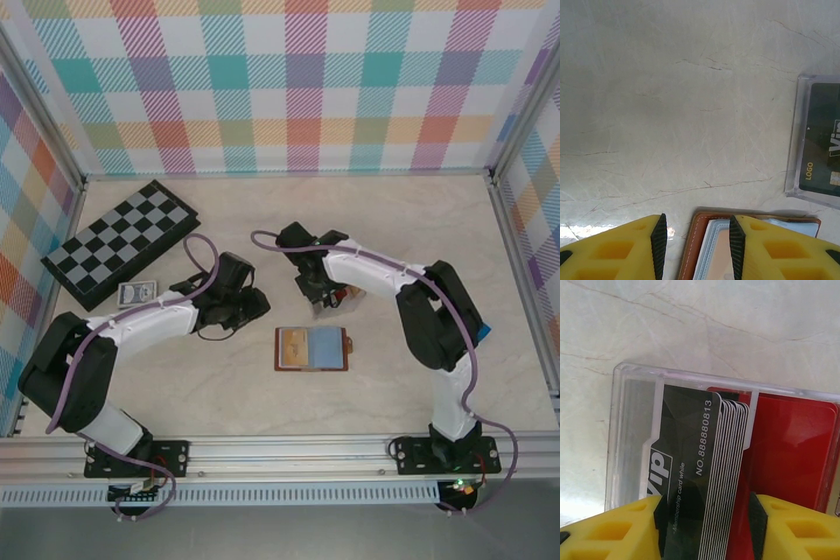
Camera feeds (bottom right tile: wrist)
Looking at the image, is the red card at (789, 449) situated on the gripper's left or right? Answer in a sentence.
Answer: To center on the red card at (789, 449), the arm must translate right.
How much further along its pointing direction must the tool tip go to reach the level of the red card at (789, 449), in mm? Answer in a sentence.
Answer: The forward distance from the fingertips along the tool axis to the red card at (789, 449) is 6 mm.
